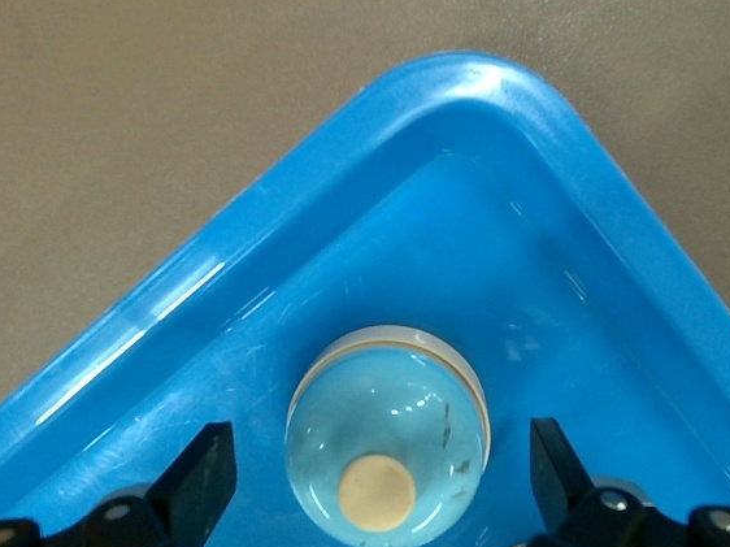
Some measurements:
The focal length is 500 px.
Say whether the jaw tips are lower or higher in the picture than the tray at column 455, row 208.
lower
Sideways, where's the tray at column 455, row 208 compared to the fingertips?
right 2.3 cm
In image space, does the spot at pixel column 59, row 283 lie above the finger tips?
yes
